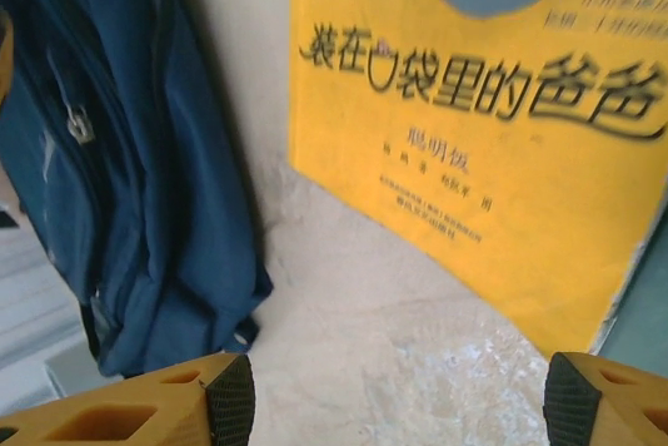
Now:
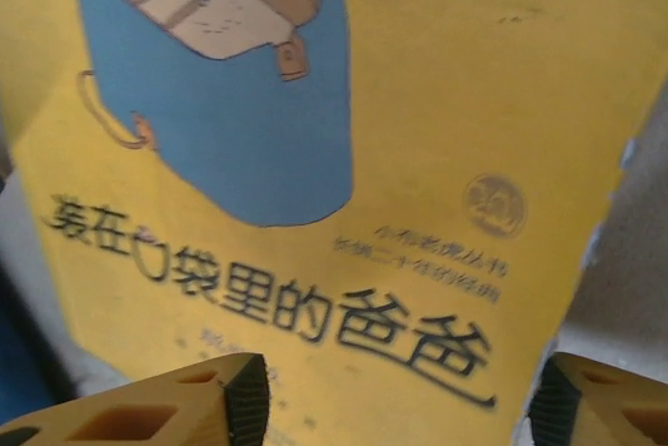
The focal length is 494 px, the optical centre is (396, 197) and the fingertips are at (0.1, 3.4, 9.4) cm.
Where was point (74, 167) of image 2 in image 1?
out of view
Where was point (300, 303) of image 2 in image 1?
[503, 84]
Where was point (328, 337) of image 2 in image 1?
[521, 112]
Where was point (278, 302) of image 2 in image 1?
[483, 87]
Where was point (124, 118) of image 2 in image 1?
out of view
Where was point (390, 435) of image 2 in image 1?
[560, 198]
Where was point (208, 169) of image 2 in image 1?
out of view
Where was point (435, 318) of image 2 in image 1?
[621, 70]
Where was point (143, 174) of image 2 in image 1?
out of view
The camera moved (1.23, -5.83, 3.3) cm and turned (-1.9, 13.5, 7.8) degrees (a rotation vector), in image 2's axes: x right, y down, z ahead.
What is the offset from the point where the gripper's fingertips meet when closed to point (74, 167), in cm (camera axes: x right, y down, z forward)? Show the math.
Same point in image 1: out of view, so can't triangulate
Estimated depth ≈ 11.8 cm
Right of the camera = (x − centre x) × depth / focal length = (74 − 396) × 11.8 / 494 = -7.7 cm
Down from the camera = (y − centre y) × depth / focal length = (167 − 197) × 11.8 / 494 = -0.7 cm
From the fingertips = (right, down, depth) − fingertips = (-7.7, -0.7, 11.8) − (0.1, 3.4, 9.4) = (-7.8, -4.1, 2.4) cm
Is that point where the fingertips would close? no
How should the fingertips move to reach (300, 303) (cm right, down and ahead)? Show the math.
Same point in image 1: (503, 84)
Lens distortion: small
Without the rotation = (503, 84) rotated by (1.9, -13.5, -7.8) degrees = (369, 63)
Disparity in y = 63 − 303 = -240 px
Pixels from centre = 63 − 197 = -134 px
Depth = (focal length × move down − pixels from centre × move ahead) / disparity = (494 × (-5.83) − (-134) × 3.3) / (-240) = (-2880.02 − (-442.2)) / (-240) = -2437.82 / (-240) = 10.2 cm
Right of the camera = (x − centre x) × depth / focal length = (300 − 396) × 10.2 / 494 = -2.0 cm
Down from the camera = (y − centre y) × depth / focal length = (303 − 197) × 10.2 / 494 = 2.2 cm
From the fingertips = (right, down, depth) − fingertips = (-2.0, 2.2, 10.2) − (0.1, 3.4, 9.4) = (-2.1, -1.2, 0.8) cm
Is that point where the fingertips would close? maybe
